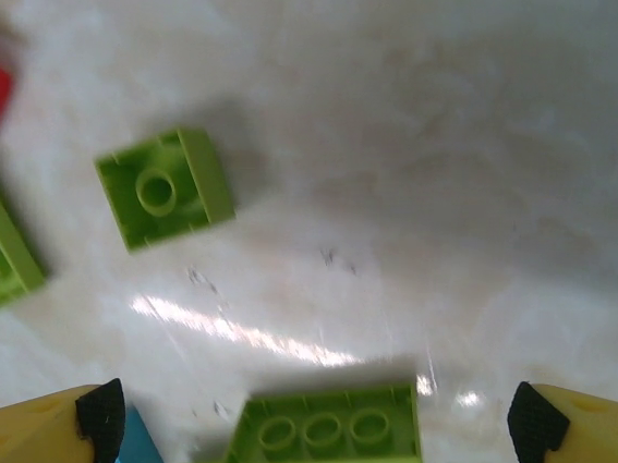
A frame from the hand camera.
[INFO] the surface at (184, 172) vs the surface at (122, 128) farther: surface at (122, 128)
[INFO] the surface at (117, 109) vs the long lime brick located at (329, 442) farther: surface at (117, 109)
[INFO] the surface at (467, 459) vs the surface at (549, 139) farther: surface at (467, 459)
[INFO] the surface at (190, 98) camera range (cm): 14.9
[INFO] range to the surface at (282, 191) (cm): 14.8
[INFO] straight-line distance the surface at (190, 98) to the long lime brick located at (329, 442) (cm): 12.4
[INFO] point-to-point distance the surface at (467, 459)–the surface at (117, 109) (cm): 17.8
